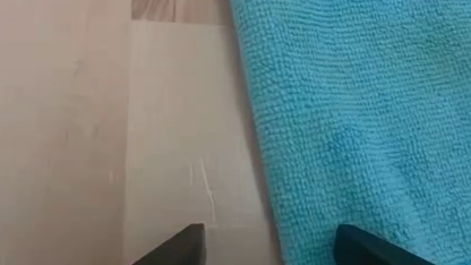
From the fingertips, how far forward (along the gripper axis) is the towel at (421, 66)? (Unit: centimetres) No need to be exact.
3 centimetres
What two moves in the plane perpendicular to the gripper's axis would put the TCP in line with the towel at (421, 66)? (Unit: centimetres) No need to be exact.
5 centimetres right, 5 centimetres up
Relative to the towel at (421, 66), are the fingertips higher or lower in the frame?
lower
